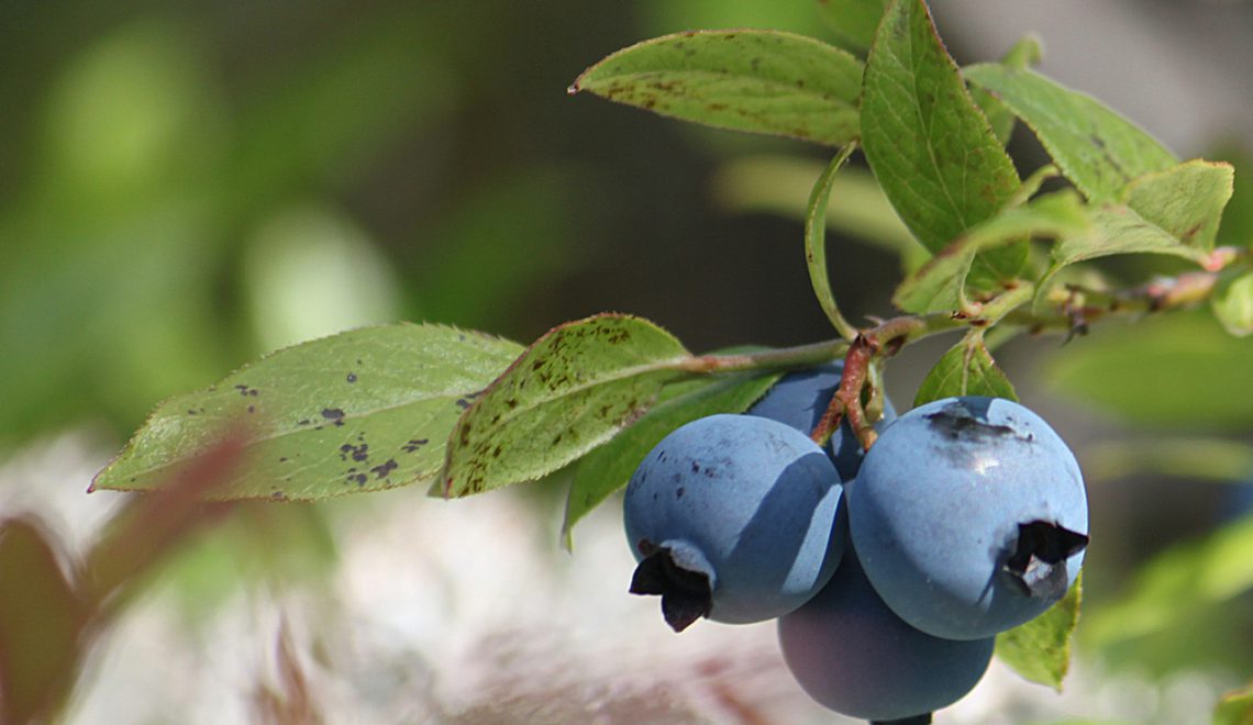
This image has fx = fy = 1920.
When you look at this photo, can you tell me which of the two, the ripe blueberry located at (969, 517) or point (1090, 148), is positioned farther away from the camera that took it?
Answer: point (1090, 148)
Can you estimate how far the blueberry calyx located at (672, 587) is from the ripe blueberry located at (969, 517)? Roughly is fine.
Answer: 14 mm
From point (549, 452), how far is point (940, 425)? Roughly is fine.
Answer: 18 mm
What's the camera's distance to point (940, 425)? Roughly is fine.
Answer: 85 mm
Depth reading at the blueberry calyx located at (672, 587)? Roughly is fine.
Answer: 86 mm
